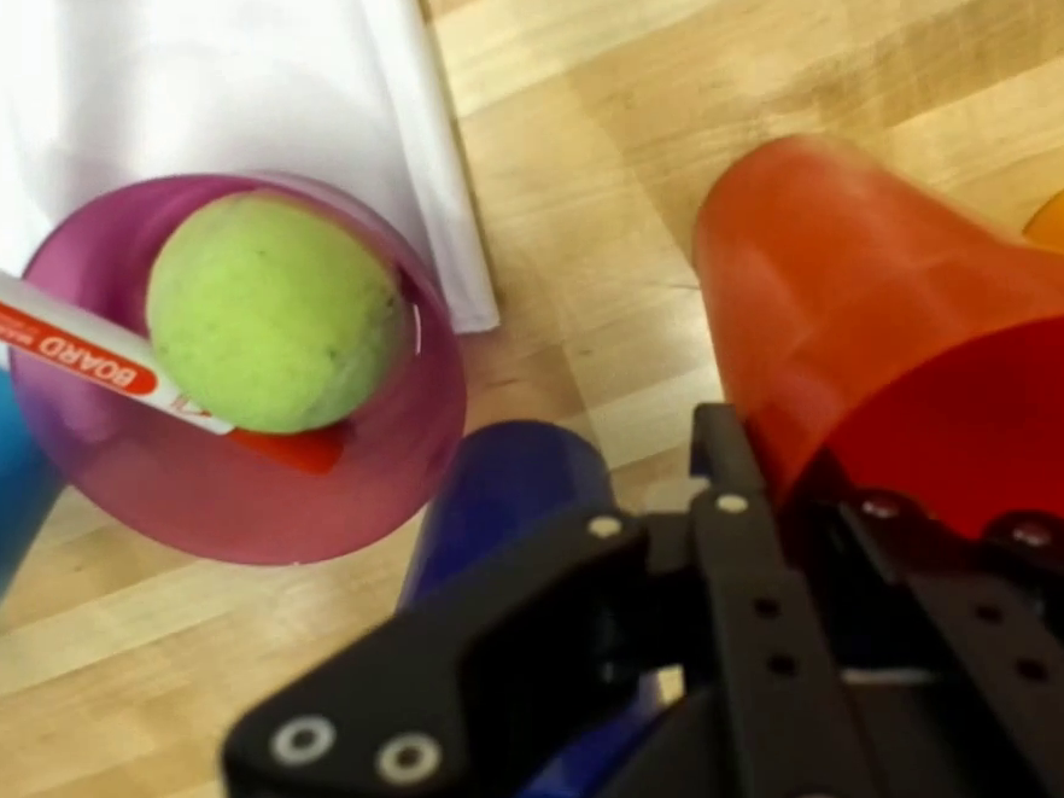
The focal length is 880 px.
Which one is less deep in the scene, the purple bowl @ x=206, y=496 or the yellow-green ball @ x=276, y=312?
The yellow-green ball.
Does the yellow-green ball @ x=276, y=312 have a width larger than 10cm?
No.
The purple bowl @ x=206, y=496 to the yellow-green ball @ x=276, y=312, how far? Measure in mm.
93mm.
